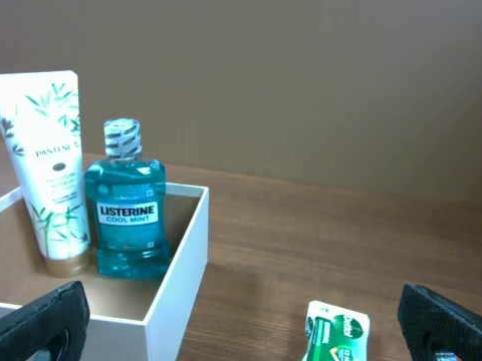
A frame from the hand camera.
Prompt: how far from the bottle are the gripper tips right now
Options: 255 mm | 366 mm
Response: 255 mm

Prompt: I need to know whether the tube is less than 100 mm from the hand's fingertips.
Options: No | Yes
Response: No

